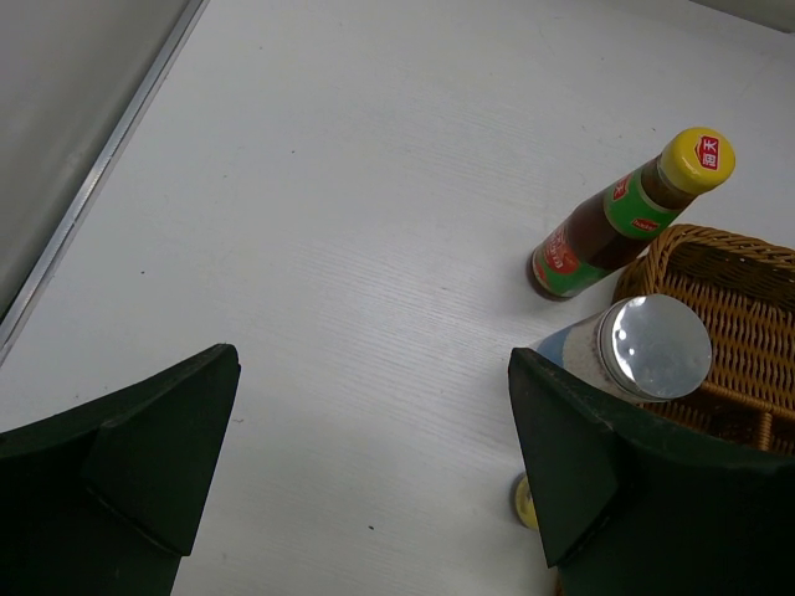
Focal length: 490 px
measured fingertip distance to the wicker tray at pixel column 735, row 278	15.7 inches.
